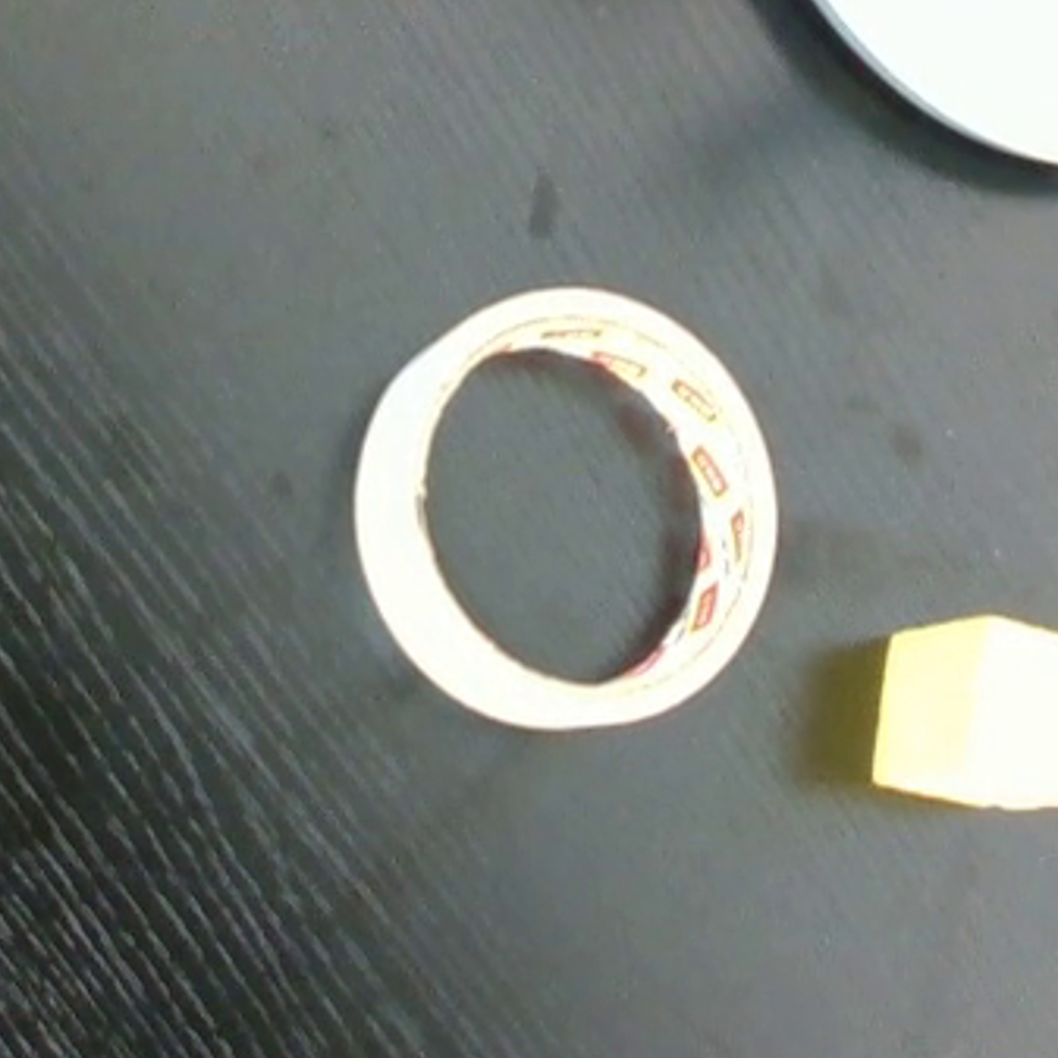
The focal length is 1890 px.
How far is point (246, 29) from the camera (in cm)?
43.2
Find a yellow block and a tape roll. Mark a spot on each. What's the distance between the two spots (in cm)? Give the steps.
Yellow block: at (993, 707), depth ≈ 44.9 cm
Tape roll: at (569, 510), depth ≈ 45.5 cm
Difference in the image plane ≈ 11.0 cm
Depth difference = 45.5 - 44.9 = 0.6 cm
Total distance = sqrt(difference in the image plane^2 + depth difference^2) = sqrt(11.0^2 + 0.6^2) = 11.0 cm
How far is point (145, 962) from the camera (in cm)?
40.6
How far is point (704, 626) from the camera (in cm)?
45.1
